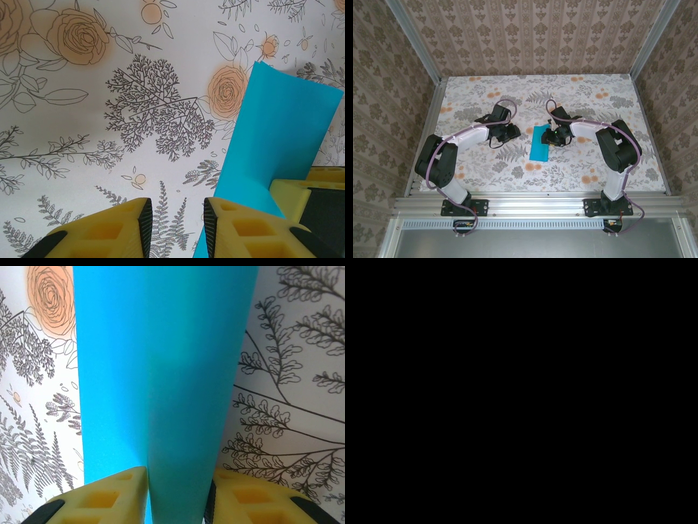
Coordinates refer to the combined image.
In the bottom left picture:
Question: How far are the fingers' ends from the sheet at pixel <178, 373>? No need to be exact.
Answer: 2 inches

